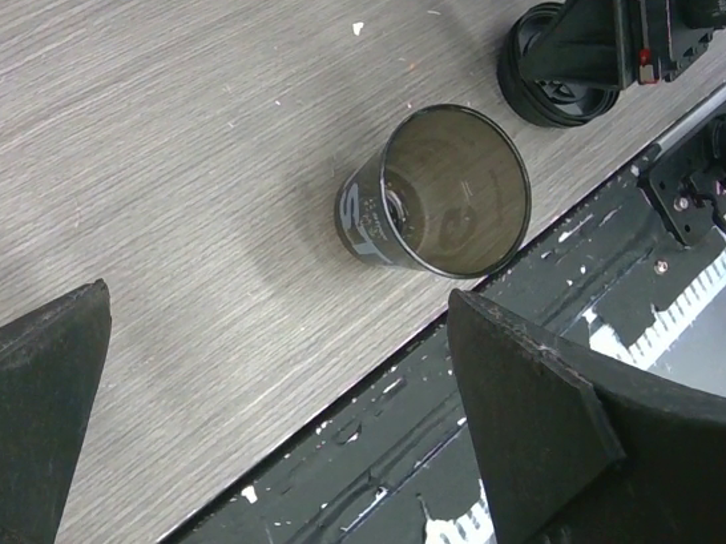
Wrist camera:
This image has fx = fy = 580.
(1) What lateral correction lines the TCP up with the outer cup?
Solution: Right 9.4 centimeters
(2) Along the approach axis, how far is the outer cup ahead of the jaws?
Solution: 16.1 centimeters
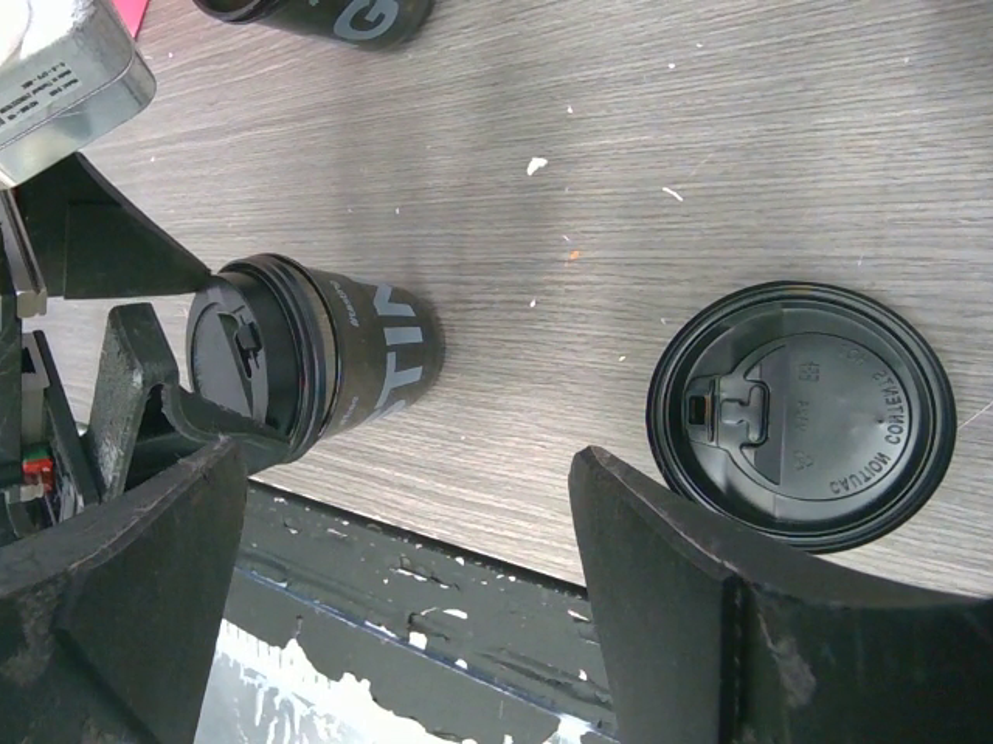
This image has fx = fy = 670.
(3) What lateral correction lines the TCP up with the black lid located at (799, 396)?
Solution: Right 13.5 centimeters
(4) Along the approach axis, how far is the black lid located at (799, 396) ahead of the jaws?
Solution: 6.2 centimeters
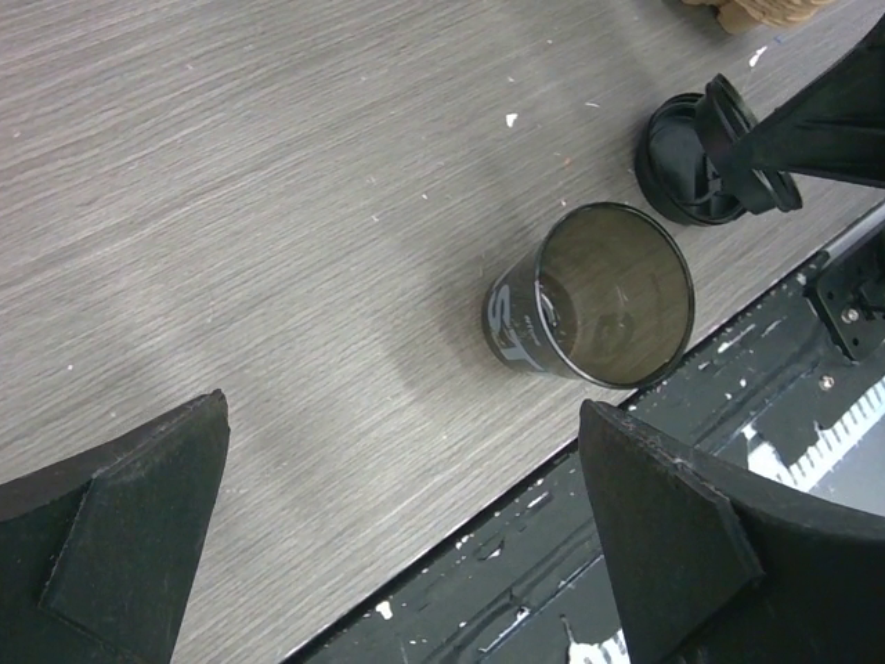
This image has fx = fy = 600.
(5) What lateral correction lines the TCP up with the outer cup?
Solution: Right 10.7 centimeters
(6) Along the approach axis, how far is the round black plastic lid located at (678, 179) ahead of the jaws?
Solution: 25.5 centimeters
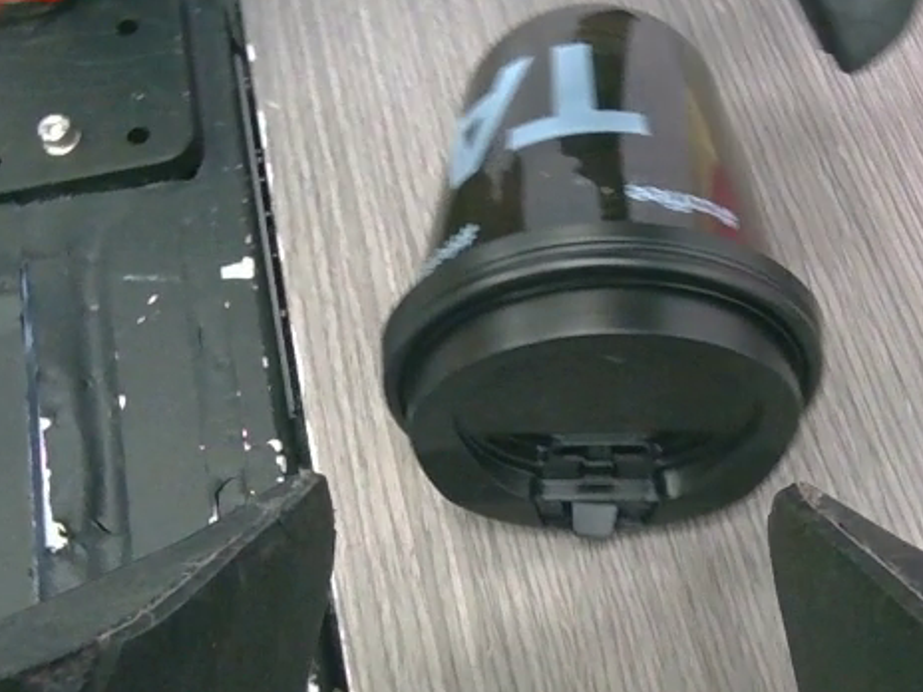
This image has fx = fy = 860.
(7) What lateral correction lines the TCP up with the round black plastic lid located at (603, 366)?
Solution: Right 1.0 centimeters
(8) Along the approach axis, how far is the round black plastic lid located at (603, 366) ahead of the jaws?
Solution: 2.1 centimeters
